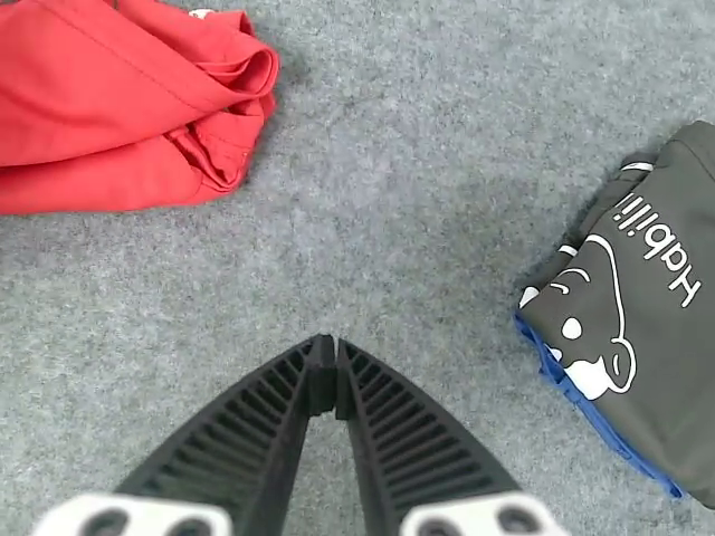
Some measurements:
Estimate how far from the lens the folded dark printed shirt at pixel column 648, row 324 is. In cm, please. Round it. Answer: ~27cm
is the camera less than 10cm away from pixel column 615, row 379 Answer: Nope
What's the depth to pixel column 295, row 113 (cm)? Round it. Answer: ~28cm
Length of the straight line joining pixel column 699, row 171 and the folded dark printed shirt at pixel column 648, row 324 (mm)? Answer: ~92mm
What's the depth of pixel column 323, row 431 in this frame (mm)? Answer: ~274mm
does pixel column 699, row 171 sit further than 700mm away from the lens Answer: Nope
